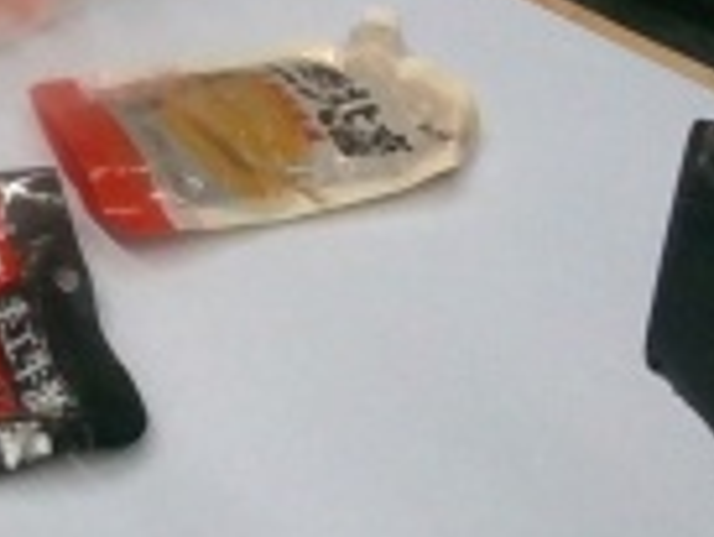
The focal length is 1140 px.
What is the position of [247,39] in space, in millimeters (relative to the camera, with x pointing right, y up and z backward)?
(-46, 97, -475)

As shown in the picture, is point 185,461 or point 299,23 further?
point 299,23

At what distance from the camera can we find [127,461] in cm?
30.7

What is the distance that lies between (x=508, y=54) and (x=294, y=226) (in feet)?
0.54

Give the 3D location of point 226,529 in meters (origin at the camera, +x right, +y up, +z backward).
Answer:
(-0.035, -0.067, -0.301)

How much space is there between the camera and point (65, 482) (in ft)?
0.97

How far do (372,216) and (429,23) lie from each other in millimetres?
145

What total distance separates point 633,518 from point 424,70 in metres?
0.20

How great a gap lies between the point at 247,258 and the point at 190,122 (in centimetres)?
5.3

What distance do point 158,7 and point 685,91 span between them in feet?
0.75

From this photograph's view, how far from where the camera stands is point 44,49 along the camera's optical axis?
0.43 m

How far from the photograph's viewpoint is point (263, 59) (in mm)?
455

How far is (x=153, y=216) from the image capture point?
1.188 feet

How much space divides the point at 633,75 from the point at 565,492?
0.784 ft

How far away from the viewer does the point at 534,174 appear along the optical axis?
44.9 centimetres

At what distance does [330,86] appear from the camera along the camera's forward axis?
444 mm

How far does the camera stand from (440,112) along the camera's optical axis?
0.44 meters

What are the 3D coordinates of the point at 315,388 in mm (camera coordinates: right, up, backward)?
(-14, -35, -344)

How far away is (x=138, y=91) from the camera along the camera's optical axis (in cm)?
40.3
